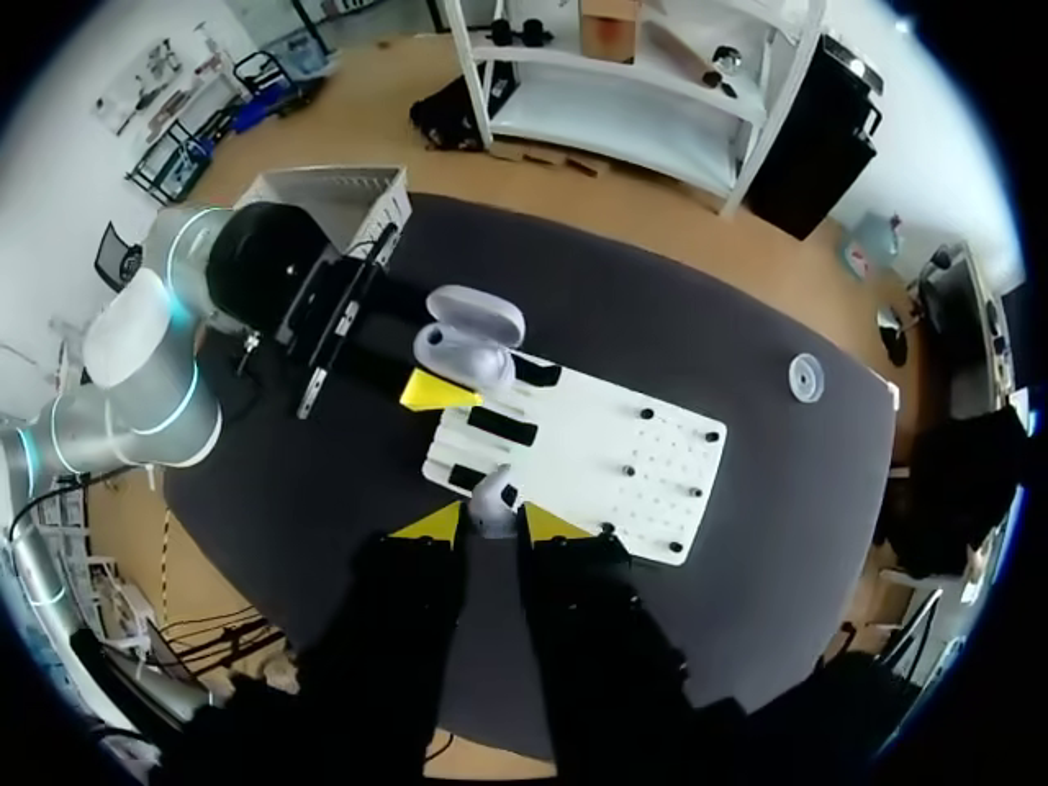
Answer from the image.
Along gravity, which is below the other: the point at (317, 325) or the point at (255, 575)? The point at (255, 575).
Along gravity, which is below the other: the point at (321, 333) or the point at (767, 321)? The point at (767, 321).
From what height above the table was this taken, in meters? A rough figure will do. About 0.35 m.
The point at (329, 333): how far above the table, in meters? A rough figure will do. About 0.20 m.
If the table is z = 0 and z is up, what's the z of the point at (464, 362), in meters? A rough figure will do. About 0.20 m.
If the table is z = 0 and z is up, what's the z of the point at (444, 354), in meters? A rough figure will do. About 0.20 m.
